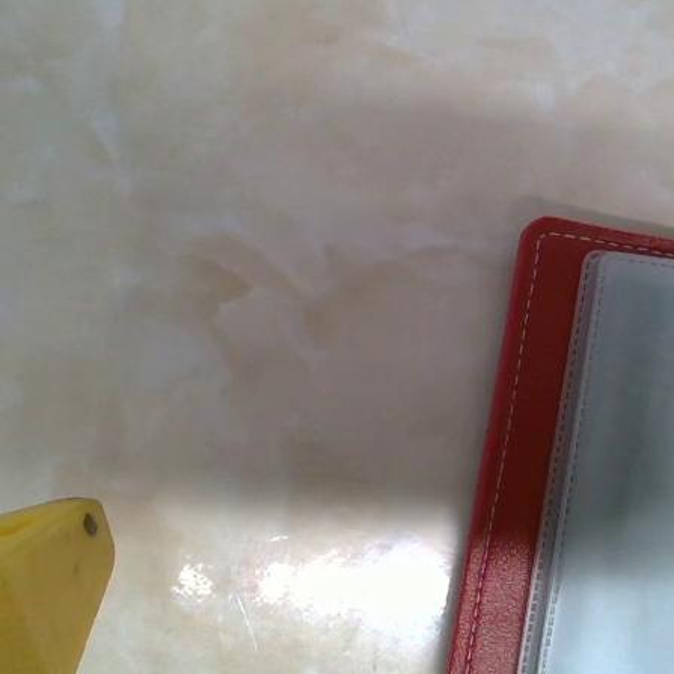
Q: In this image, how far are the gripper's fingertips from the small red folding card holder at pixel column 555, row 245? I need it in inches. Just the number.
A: 2.5
